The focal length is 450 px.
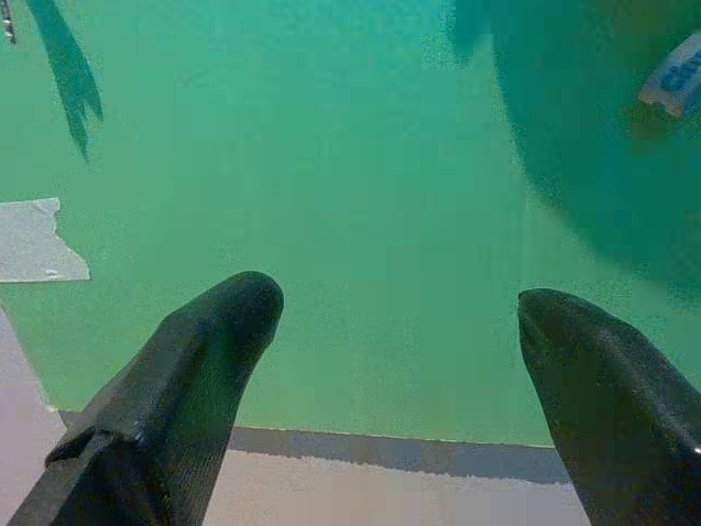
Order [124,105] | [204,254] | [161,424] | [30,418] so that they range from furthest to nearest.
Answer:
[30,418] > [204,254] > [124,105] > [161,424]

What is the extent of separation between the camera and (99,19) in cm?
18.3

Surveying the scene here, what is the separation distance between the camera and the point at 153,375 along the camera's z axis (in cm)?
6.4

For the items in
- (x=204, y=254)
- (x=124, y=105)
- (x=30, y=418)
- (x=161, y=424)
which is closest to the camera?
(x=161, y=424)

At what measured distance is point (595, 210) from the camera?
0.604ft

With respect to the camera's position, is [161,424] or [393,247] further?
[393,247]

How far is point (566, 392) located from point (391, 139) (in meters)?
0.132

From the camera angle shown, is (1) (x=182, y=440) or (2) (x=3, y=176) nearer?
(1) (x=182, y=440)

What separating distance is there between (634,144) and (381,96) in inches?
3.96

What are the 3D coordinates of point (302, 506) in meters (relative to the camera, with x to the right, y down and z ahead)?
(-0.033, 0.169, 0.309)

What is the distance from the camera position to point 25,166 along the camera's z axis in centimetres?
21.7

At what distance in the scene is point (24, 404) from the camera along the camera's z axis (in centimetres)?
29.8

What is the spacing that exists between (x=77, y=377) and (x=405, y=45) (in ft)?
0.883

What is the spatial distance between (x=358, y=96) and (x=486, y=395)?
0.540 feet

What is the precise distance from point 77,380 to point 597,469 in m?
0.298

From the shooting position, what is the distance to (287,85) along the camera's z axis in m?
0.184

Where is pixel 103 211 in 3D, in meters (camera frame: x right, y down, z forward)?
(-0.123, -0.026, 0.223)

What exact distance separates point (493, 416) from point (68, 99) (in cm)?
26.1

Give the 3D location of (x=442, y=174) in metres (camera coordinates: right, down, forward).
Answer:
(0.039, -0.038, 0.191)

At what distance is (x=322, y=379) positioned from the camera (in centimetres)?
24.9

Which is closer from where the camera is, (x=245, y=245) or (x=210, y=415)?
(x=210, y=415)

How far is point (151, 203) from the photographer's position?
8.53 inches

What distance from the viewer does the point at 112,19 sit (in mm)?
182
